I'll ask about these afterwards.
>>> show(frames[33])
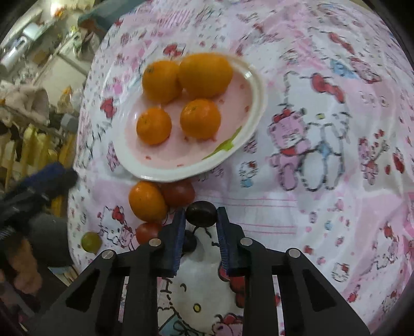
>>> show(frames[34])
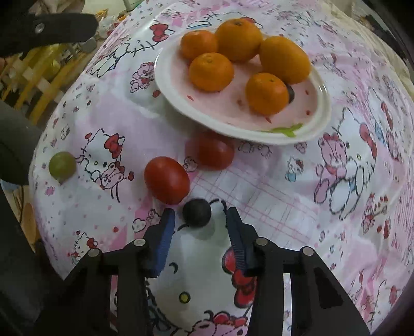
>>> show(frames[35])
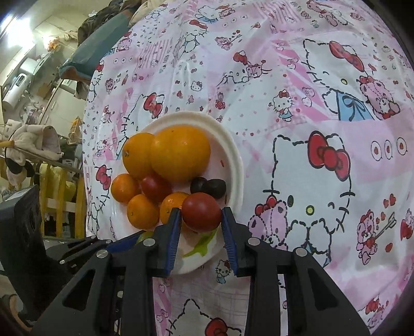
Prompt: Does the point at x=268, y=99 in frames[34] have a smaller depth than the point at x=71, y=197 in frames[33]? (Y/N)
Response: Y

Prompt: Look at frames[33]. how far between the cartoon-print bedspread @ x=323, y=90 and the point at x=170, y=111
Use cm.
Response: 19.3 cm

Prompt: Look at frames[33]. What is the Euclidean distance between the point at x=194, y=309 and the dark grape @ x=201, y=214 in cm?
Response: 9.5 cm

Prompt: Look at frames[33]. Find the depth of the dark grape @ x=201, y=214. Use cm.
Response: 11.5 cm

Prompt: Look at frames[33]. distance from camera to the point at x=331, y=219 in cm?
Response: 10.1 cm

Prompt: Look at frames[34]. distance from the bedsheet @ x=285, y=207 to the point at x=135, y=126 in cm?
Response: 15.4 cm

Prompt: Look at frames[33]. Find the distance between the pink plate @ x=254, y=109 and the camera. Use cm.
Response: 14.0 cm

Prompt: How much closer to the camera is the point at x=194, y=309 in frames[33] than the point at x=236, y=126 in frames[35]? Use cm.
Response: 5.8 cm

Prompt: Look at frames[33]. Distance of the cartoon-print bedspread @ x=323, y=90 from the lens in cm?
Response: 11.7 cm

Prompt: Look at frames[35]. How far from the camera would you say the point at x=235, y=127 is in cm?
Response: 16.5 cm

